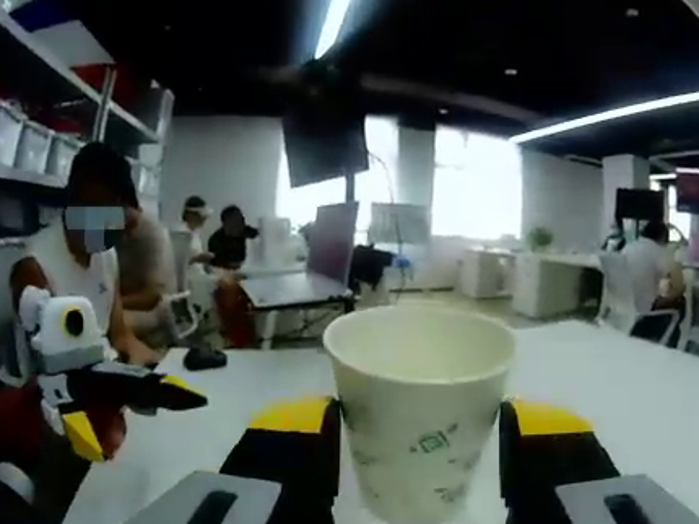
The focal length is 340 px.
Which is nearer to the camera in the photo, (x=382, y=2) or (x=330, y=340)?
(x=330, y=340)

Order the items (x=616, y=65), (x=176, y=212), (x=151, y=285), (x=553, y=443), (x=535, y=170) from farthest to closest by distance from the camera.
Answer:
(x=535, y=170), (x=176, y=212), (x=616, y=65), (x=151, y=285), (x=553, y=443)

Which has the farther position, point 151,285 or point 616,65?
point 616,65

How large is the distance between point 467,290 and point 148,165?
14.743ft

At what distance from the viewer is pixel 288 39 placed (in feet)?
9.189

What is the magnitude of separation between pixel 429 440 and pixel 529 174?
21.162 feet

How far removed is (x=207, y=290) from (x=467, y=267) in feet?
11.968

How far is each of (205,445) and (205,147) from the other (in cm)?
498.0

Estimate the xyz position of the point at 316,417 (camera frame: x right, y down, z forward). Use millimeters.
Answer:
(-11, 46, 95)

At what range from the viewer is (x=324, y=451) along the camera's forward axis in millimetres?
81

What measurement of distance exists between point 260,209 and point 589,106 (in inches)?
187.49

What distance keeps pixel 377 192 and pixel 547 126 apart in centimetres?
282.9

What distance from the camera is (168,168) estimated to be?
14.702 feet

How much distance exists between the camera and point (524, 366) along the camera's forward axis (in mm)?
653

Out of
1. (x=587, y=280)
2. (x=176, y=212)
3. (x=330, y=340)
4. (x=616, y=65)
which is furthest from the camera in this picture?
(x=176, y=212)

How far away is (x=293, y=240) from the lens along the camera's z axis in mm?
2516

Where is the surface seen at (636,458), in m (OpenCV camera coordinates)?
(0.359, 0.275, 0.280)

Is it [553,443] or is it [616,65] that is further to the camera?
[616,65]

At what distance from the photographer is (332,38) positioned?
239.2 centimetres

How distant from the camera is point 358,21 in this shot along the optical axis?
2.553m

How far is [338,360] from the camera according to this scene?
10.4 centimetres

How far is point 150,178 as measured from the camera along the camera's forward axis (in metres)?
2.873

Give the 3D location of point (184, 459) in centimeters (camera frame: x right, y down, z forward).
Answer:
(-22.9, 25.5, 36.0)
